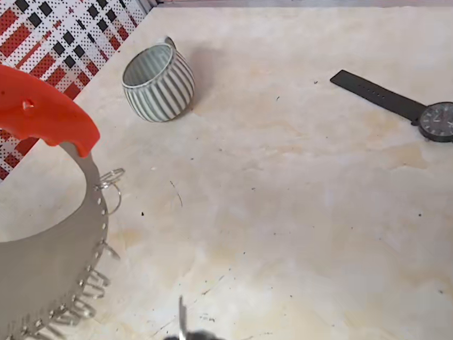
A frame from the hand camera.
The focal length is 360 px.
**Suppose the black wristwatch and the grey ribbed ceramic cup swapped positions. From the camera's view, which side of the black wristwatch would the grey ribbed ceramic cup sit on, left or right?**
right

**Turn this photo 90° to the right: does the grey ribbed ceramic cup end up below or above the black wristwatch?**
above

